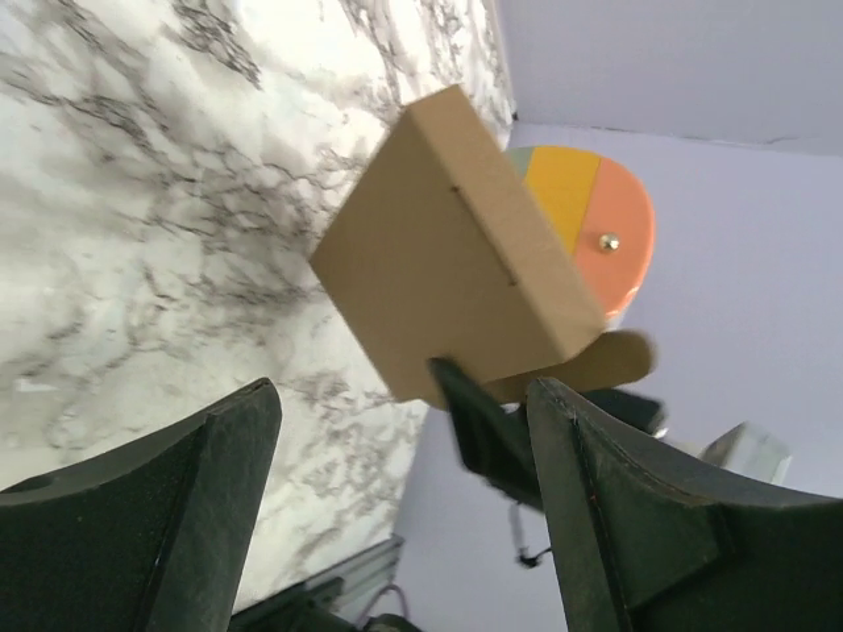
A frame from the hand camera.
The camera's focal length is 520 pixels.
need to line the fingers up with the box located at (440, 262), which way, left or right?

Right

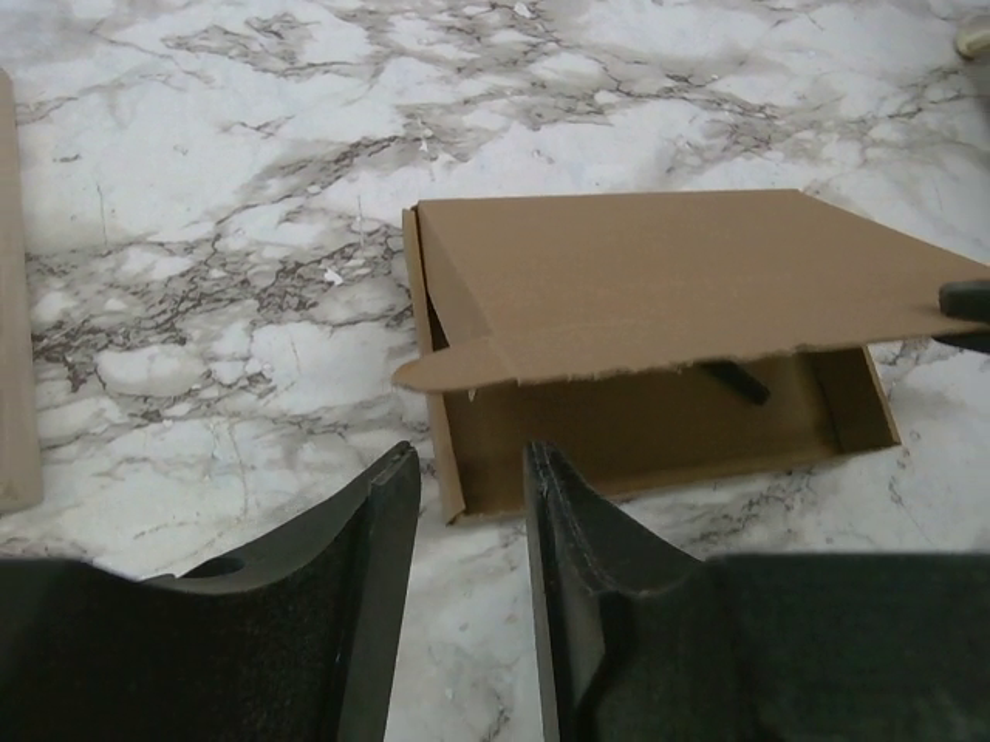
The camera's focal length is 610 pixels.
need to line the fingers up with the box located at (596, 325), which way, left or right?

Right

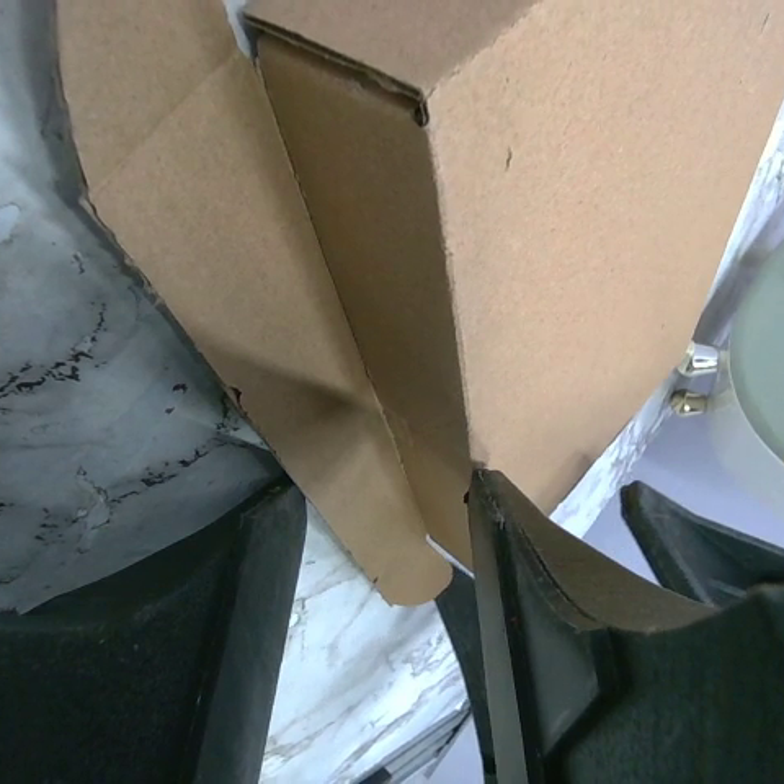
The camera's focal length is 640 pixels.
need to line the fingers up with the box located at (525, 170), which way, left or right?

Right

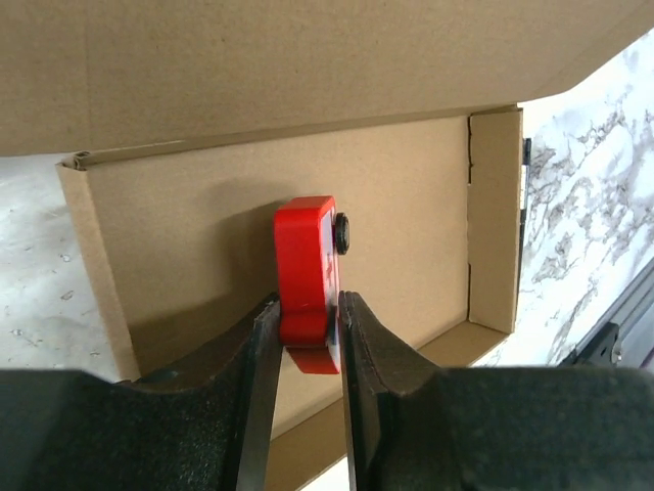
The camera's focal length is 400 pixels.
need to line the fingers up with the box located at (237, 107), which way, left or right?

Left

